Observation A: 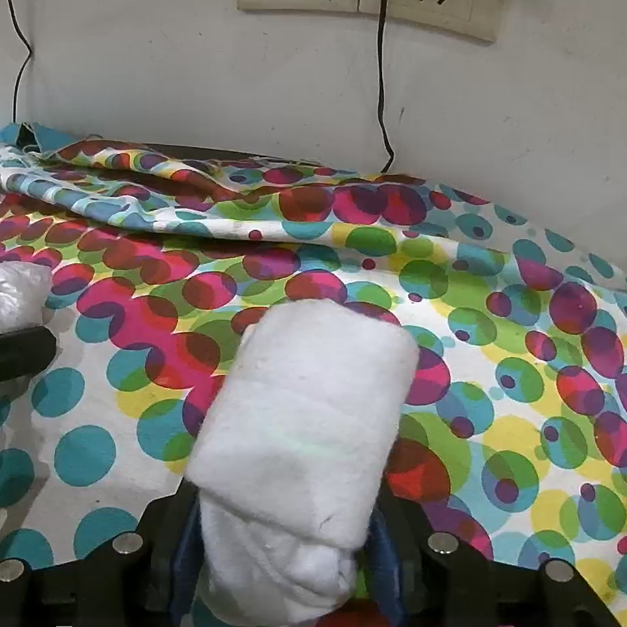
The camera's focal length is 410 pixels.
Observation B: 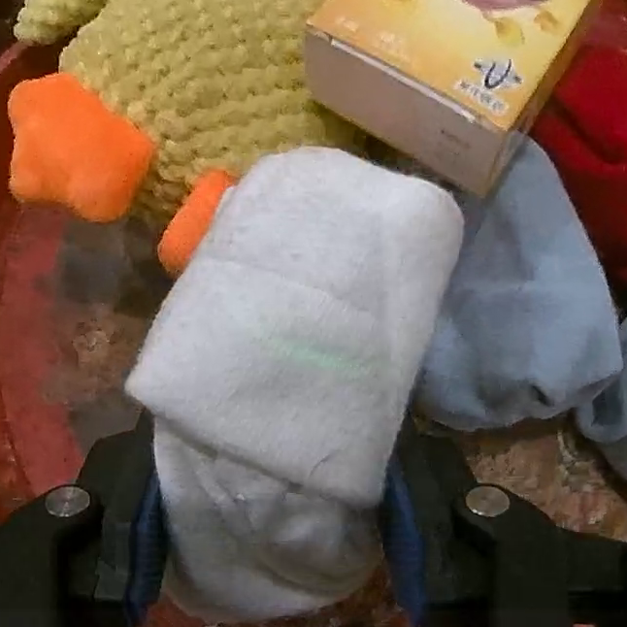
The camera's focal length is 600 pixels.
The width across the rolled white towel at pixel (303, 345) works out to 4.1 centimetres.
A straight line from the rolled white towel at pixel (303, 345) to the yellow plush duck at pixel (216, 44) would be 9.4 centimetres long.
